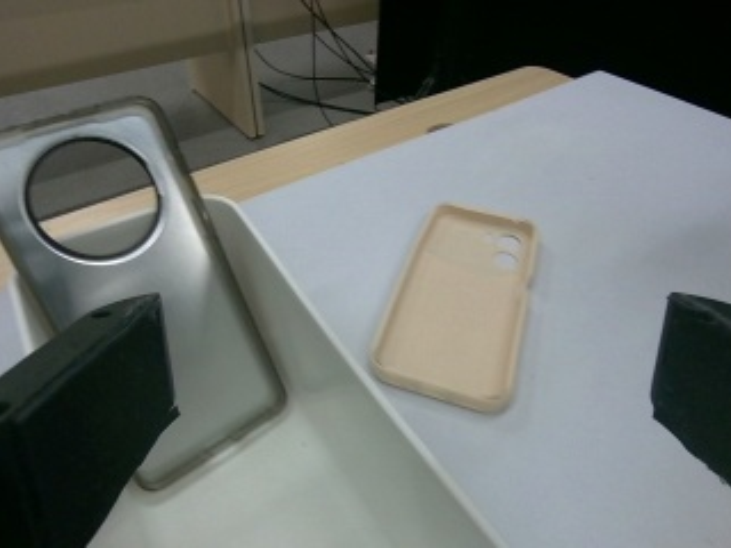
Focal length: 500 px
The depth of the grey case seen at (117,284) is 0.21 m.
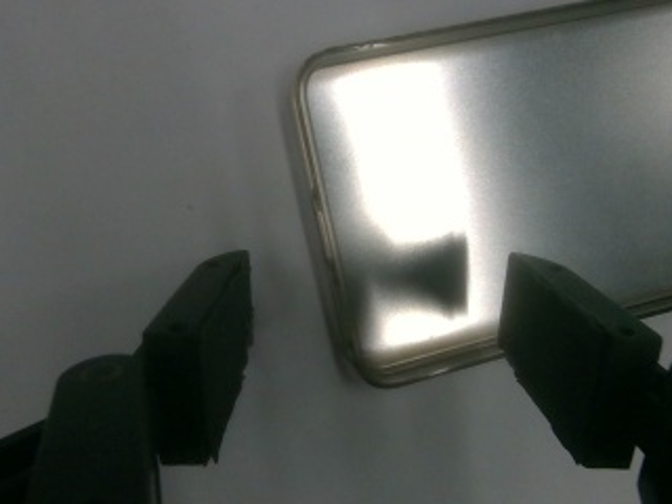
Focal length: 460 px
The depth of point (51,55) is 0.10 m.
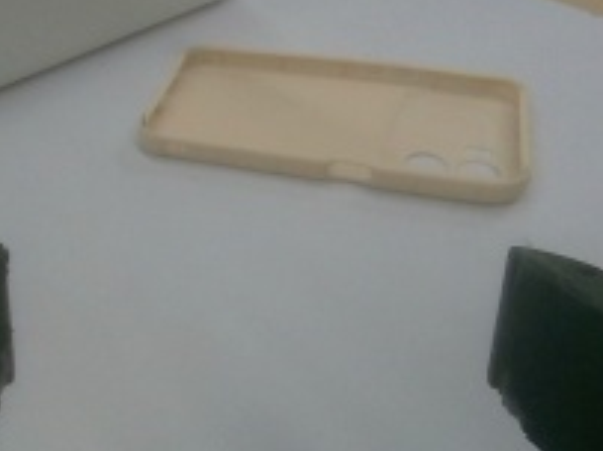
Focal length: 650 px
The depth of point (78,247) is 0.24 m.
